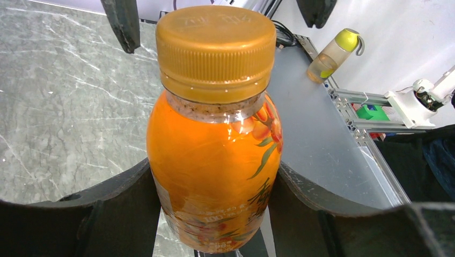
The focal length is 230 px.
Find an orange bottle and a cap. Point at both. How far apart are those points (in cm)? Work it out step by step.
Orange bottle: pixel (215, 140), depth ≈ 8.0 cm
Cap: pixel (215, 38), depth ≈ 6.4 cm
Gap across the image ≈ 2.9 cm
Depth gap = 8.0 − 6.4 = 1.6 cm
Straight-line distance = √(gap across the image² + depth gap²) = √(2.9² + 1.6²) = 3.3 cm
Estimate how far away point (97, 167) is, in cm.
36.5
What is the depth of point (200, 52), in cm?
6.2
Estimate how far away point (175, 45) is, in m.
0.064
